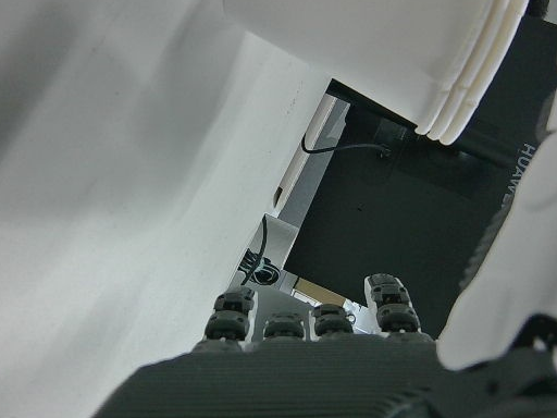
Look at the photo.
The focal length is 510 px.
Does the spot at pixel (159, 254) appear closer to the camera than the spot at pixel (400, 259) in this picture? Yes
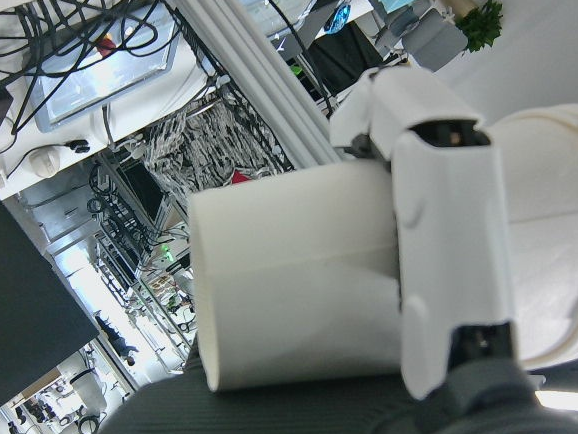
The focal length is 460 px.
Does the spot at pixel (513, 236) appear closer to the camera than the spot at pixel (307, 19) in this picture? Yes
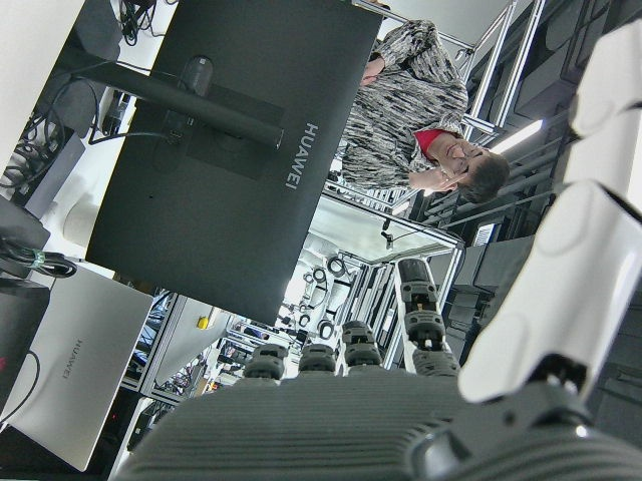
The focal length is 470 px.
Does the spot at pixel (197, 118) appear closer to the camera than the spot at pixel (453, 382) in this picture? No
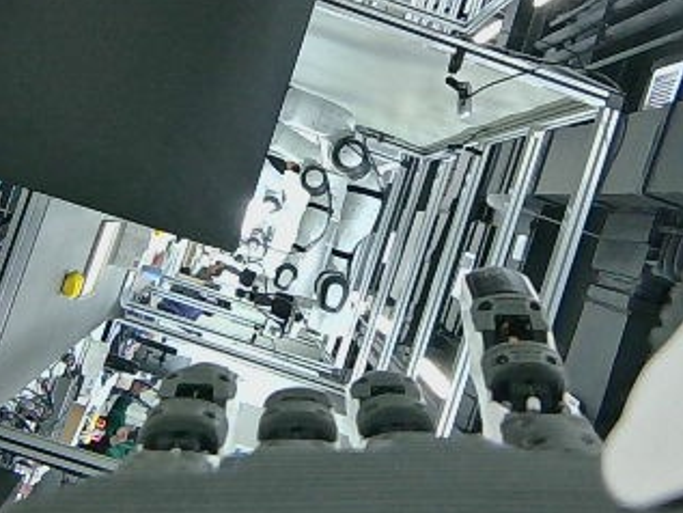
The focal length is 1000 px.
Does the spot at pixel (192, 227) appear closer to the camera than the spot at pixel (563, 440) in this picture? No
